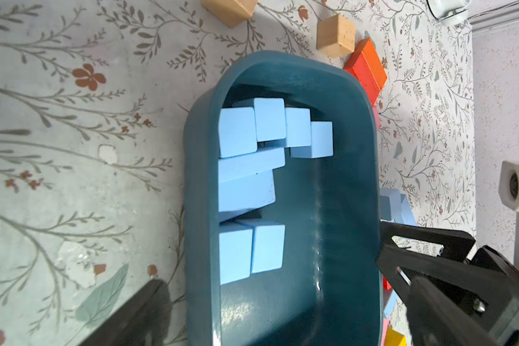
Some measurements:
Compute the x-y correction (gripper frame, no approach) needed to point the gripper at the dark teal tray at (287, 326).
It's 0.6 centimeters left and 15.7 centimeters down.
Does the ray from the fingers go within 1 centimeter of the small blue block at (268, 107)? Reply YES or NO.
NO.
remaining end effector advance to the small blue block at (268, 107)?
Roughly 11.8 centimeters ahead of the tips.
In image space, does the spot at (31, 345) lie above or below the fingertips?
In the frame, the spot at (31, 345) is below the fingertips.
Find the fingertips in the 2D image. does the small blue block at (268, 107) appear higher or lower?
In the 2D image, the small blue block at (268, 107) appears higher than the fingertips.
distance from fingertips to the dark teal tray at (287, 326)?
17.7 centimeters from the fingertips.
